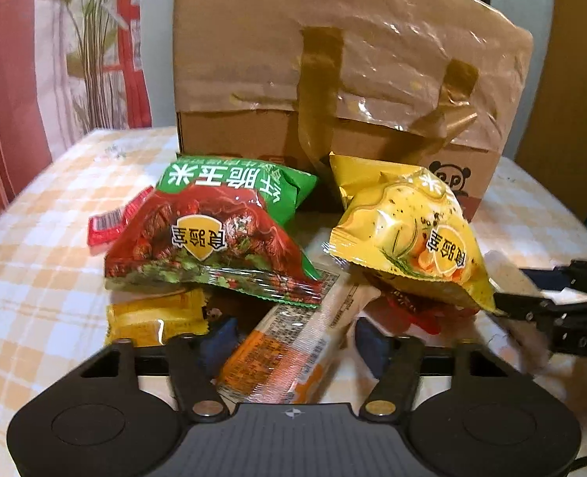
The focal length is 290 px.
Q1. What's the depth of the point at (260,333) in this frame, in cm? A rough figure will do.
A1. 14 centimeters.

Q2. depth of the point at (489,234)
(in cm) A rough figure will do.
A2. 27 centimeters.

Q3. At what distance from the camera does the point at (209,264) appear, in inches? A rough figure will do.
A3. 6 inches.

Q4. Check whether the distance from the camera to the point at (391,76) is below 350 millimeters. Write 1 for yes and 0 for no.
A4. 1

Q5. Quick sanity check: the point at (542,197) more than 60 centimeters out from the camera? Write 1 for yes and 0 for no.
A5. 0

